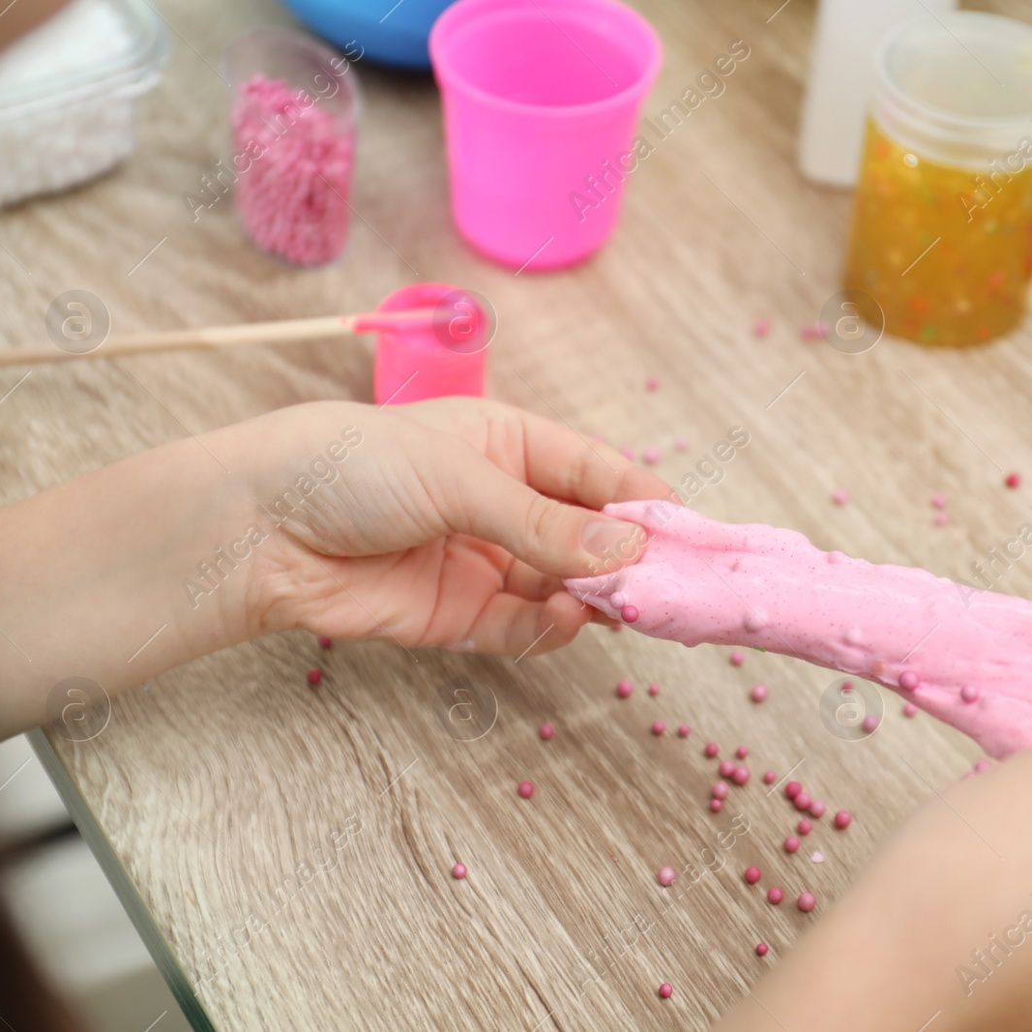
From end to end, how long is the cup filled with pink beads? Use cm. 5.8 centimetres
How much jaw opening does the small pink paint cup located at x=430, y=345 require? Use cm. 3.0 centimetres
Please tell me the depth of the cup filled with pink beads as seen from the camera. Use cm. 45.2 centimetres
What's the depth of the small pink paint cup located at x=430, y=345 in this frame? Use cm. 42.7 centimetres
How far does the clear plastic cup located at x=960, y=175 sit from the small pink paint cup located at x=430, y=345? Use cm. 13.1 centimetres
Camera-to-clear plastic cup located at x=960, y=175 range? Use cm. 44.0 centimetres
